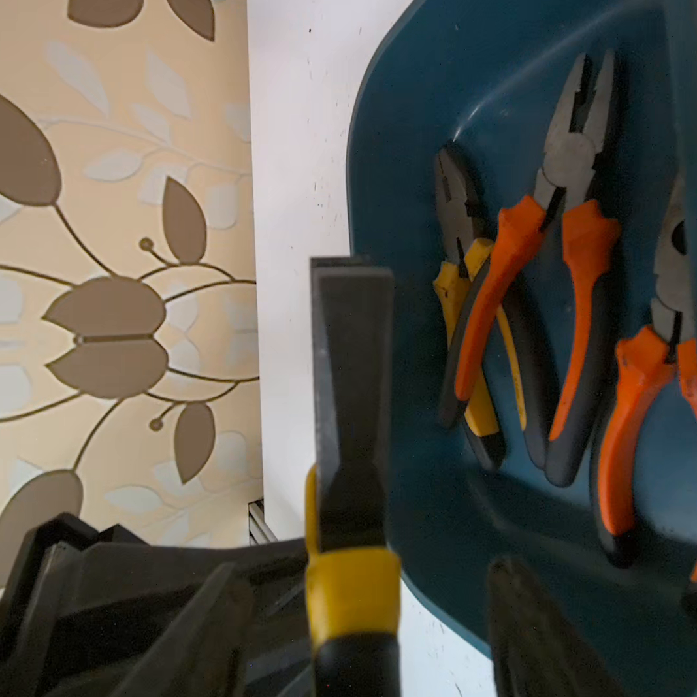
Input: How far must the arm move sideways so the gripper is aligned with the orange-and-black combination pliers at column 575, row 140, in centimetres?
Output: right by 8.8cm
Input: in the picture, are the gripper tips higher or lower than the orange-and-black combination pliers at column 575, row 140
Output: lower
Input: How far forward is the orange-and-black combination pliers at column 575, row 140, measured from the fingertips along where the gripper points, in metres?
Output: 0.135m
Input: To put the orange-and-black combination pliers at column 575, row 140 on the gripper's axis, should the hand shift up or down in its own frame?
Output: up
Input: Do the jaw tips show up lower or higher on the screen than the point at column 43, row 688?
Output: higher
